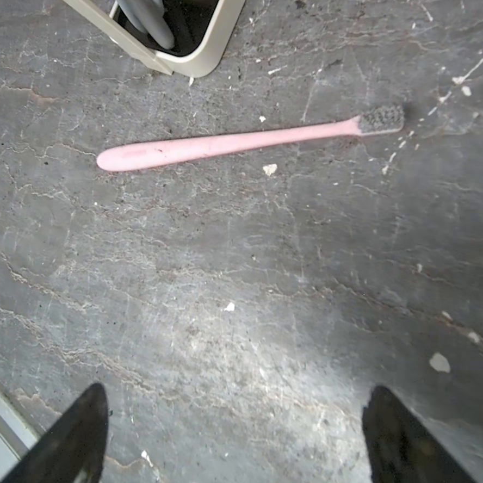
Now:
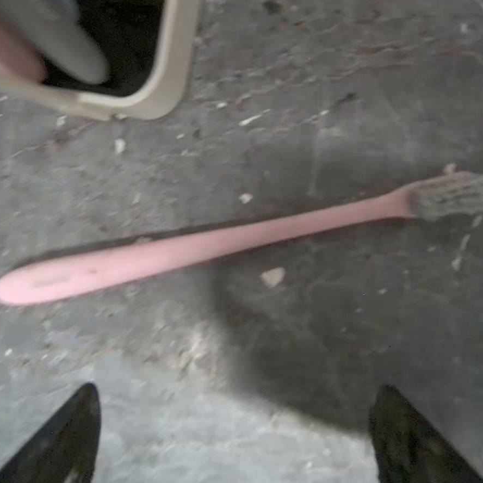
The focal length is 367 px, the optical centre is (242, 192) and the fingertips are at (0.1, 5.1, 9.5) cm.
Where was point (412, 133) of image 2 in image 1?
[371, 87]
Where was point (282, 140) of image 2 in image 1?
[291, 85]
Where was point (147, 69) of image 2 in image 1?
[198, 40]
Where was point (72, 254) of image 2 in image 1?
[149, 142]
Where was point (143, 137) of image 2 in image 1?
[206, 76]
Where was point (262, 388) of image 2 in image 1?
[250, 239]
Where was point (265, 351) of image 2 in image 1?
[256, 215]
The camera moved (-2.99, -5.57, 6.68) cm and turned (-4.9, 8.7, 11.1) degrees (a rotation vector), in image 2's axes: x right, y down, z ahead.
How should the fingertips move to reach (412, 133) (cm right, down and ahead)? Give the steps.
In image 1: (371, 87)
Lens distortion: small
Corrected for the turn = (371, 87) rotated by (4.9, -8.7, -11.1) degrees = (289, 39)
Disparity in x = 289 − 412 = -123 px
Pixels from centre = 289 − 242 = 47 px
Depth = (focal length × move right − pixels from centre × move ahead) ÷ disparity = (367 × (-2.99) − 47 × 6.68) ÷ (-123) = (-1097.33 − 313.96) ÷ (-123) = -1411.29 ÷ (-123) = 11.5 cm
Right of the camera ≈ 5.4 cm
Down from the camera ≈ -1.7 cm
From the fingertips = (right, down, depth) − fingertips = (5.4, -1.7, 11.5) − (0.1, 5.1, 9.5) = (5.3, -6.8, 2.0) cm
Between the fingers? no
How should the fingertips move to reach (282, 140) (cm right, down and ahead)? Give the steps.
In image 1: (291, 85)
Lens distortion: small, but non-square pixels can throw off triangulation
Depth ≈ 12.8 cm
Right of the camera = (x − centre x) × depth ÷ focal length = (282 − 242) × 12.8 ÷ 367 = 1.4 cm
Down from the camera = (y − centre y) × depth ÷ focal length = (140 − 192) × 12.8 ÷ 367 = -1.8 cm
From the fingertips = (right, down, depth) − fingertips = (1.4, -1.8, 12.8) − (0.1, 5.1, 9.5) = (1.3, -6.9, 3.3) cm
Between the fingers? no
